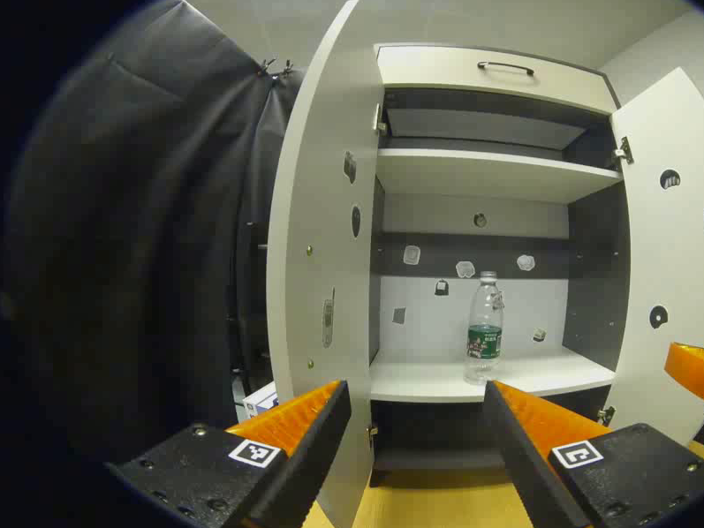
Query: From the camera, how far is the point at (360, 162)? I need it in cm.
Result: 32.9 centimeters
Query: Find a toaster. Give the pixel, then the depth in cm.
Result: There isn't a toaster in this view.
Query: Find the open white cabinet. Give the pixel, then the depth in cm.
Result: (495, 73), 36.7 centimeters
